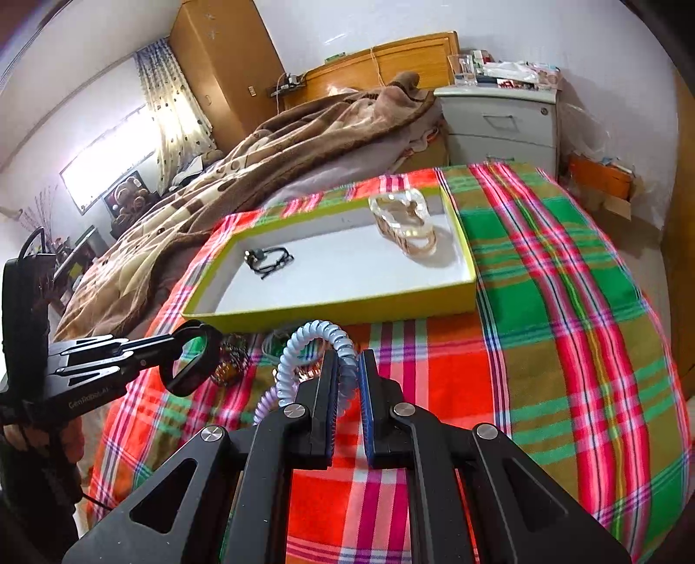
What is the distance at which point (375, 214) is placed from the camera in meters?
0.255

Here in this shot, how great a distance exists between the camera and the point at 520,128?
55.4cm

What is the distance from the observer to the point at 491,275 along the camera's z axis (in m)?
0.202

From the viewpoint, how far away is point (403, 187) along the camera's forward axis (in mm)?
340

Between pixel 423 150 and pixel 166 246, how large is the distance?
2.634 feet

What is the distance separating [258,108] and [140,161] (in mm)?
1260

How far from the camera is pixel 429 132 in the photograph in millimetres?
784

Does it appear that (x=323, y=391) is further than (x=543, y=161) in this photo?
No

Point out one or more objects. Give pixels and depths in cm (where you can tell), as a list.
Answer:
- lilac coil band (265, 406)
- black cord bracelet (267, 258)
- shallow yellow-green box (329, 310): 19.8 cm
- pale blue coil band (313, 342)
- black bangle (190, 364)

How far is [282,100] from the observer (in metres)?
1.658

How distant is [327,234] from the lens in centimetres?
31.9

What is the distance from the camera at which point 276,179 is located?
58.5 cm

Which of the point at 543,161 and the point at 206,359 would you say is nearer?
the point at 206,359

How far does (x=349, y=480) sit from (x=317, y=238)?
26.0 cm

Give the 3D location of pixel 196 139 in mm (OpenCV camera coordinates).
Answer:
(-1432, -1461, 1979)

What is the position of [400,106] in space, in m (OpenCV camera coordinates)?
(0.181, -0.610, 0.712)

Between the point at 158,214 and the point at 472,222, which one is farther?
the point at 158,214

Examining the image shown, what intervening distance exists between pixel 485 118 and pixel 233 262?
0.812 m
